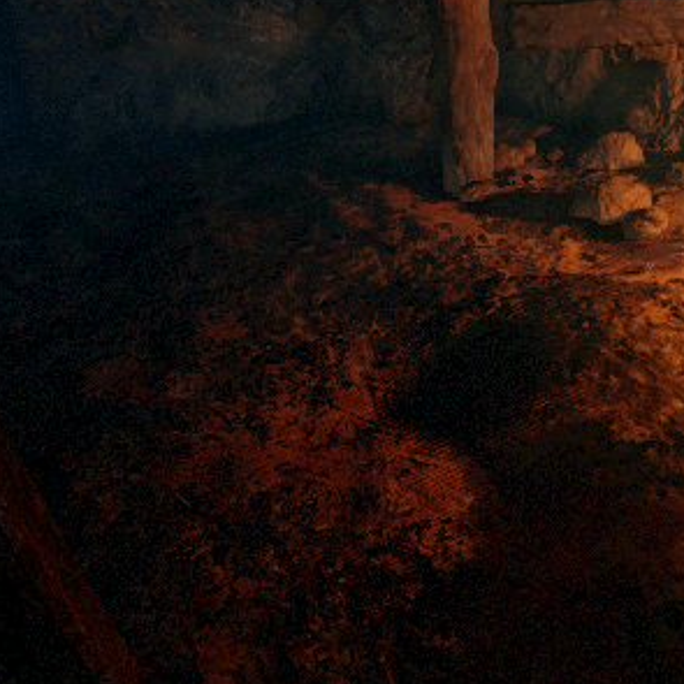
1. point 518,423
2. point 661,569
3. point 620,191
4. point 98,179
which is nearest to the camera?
point 661,569

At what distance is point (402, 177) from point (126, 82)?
9.07 feet

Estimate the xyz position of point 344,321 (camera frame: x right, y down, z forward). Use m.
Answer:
(0.02, -0.09, 4.10)

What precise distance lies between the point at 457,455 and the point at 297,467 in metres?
0.70

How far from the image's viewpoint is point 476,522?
2699 mm

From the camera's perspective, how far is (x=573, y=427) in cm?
291

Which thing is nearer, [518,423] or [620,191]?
[518,423]

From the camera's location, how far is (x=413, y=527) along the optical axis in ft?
8.94

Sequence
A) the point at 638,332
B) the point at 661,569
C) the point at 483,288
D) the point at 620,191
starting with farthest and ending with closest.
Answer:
the point at 620,191 > the point at 483,288 > the point at 638,332 > the point at 661,569

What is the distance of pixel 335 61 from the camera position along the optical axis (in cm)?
631

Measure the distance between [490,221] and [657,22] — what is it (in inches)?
54.8

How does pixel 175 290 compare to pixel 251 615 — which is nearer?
pixel 251 615

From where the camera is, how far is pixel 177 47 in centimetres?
651

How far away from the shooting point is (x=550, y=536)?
8.42 ft

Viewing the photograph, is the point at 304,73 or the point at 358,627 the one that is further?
the point at 304,73

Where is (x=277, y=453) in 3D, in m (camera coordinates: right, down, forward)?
(-0.29, 0.52, 3.30)

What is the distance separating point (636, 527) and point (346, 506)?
1.08m

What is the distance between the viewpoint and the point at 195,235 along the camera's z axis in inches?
190

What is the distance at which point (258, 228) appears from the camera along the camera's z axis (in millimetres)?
4839

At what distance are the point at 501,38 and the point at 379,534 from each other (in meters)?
4.22

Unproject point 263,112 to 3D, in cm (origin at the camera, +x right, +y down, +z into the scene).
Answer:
(-67, -194, 669)

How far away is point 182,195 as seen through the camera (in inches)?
215

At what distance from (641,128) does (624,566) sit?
3674 millimetres
